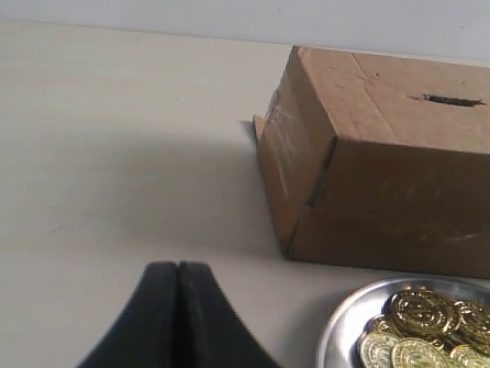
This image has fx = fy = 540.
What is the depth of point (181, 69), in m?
0.60
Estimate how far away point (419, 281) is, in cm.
36.3
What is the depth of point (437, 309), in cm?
34.5
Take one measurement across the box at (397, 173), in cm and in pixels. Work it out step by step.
Actual size ≈ 16.1 cm
Edges: (389, 268), (408, 60)
Apparent size = √((408 - 389)² + (268 - 60)²) = 209 px
